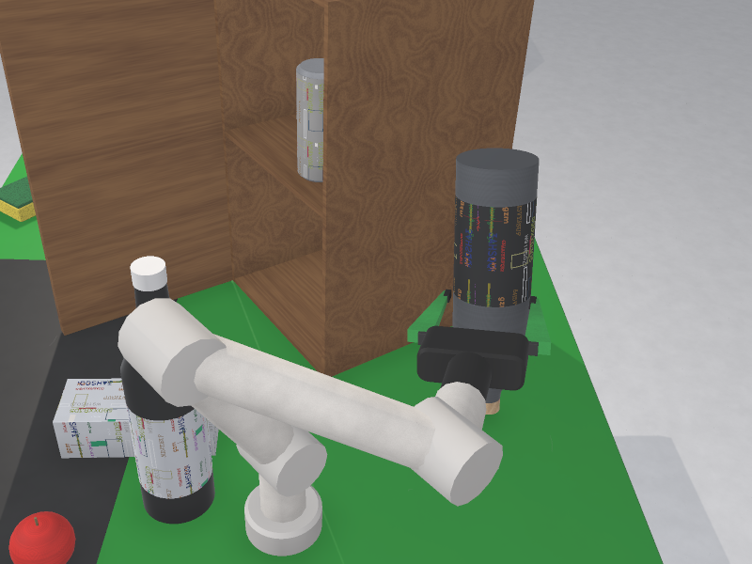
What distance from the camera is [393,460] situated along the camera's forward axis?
67.1 centimetres

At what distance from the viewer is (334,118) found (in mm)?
876

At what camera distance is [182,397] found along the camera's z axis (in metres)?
0.649

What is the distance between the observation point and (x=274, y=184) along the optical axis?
1.191 metres

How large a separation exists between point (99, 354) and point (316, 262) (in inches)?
13.60

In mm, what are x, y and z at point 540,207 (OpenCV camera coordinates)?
(595, -271, 3085)

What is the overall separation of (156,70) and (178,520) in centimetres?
51.6

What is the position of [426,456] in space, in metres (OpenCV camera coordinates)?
(0.039, 0.136, 0.663)

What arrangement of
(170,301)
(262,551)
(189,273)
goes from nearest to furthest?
(170,301), (262,551), (189,273)

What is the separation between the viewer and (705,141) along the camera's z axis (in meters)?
3.597

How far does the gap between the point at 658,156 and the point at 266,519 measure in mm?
2991

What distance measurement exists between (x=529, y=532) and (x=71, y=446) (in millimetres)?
508

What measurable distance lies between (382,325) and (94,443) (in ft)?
1.223

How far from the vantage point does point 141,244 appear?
1119mm

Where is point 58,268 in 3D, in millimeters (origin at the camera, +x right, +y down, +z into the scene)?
(-398, -17, 1067)

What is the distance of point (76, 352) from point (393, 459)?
1.933ft

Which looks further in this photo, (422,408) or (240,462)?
(240,462)

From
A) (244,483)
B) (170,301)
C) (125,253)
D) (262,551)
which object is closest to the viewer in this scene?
(170,301)

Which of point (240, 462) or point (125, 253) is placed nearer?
point (240, 462)

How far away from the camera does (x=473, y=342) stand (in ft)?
2.680

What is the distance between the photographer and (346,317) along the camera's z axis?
104.2cm

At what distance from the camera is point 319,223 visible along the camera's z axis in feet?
4.189
